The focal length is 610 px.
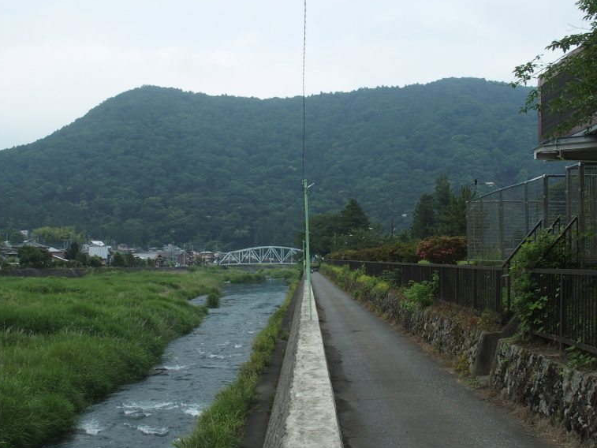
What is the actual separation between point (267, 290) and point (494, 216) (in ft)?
149

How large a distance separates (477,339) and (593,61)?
4104mm

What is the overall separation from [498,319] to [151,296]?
25.5m

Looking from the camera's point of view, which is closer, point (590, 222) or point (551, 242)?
point (551, 242)

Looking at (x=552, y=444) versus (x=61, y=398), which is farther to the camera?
(x=61, y=398)

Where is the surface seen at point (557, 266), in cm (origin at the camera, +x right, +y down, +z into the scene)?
(356, 60, 873)

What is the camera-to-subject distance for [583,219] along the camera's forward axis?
32.8 ft

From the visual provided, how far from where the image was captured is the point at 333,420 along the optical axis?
6.28m

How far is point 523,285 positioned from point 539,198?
620 cm

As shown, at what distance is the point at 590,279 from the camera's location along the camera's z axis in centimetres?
632

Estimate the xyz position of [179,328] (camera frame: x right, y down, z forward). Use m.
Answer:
(-4.86, 4.26, 24.71)

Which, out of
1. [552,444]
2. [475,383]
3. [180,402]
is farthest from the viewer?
[180,402]

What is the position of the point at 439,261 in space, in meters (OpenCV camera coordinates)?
(4.54, 1.22, 20.20)

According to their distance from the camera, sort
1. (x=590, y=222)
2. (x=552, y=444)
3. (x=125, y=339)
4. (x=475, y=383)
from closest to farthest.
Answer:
(x=552, y=444) → (x=475, y=383) → (x=590, y=222) → (x=125, y=339)

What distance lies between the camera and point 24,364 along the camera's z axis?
508 inches

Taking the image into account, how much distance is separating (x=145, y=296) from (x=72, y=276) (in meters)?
38.9

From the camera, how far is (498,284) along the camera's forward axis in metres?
9.43

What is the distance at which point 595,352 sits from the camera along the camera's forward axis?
5.95 meters

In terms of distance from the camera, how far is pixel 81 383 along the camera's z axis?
1301 centimetres

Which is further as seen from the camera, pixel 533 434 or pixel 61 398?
pixel 61 398

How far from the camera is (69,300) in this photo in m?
23.5

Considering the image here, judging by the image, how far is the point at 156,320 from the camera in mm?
22728

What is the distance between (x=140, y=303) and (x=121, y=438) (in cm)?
1766
